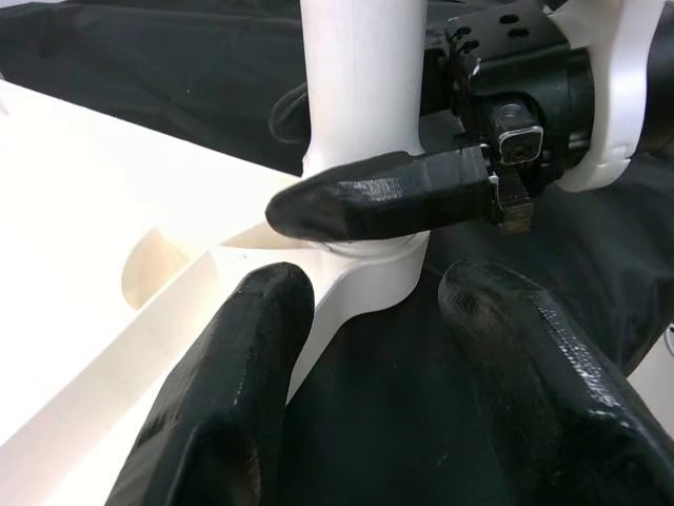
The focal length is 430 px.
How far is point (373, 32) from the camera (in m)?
0.12
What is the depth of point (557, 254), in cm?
22.6
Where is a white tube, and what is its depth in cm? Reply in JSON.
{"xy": [363, 44], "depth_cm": 11.6}
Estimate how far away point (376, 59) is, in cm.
11.9
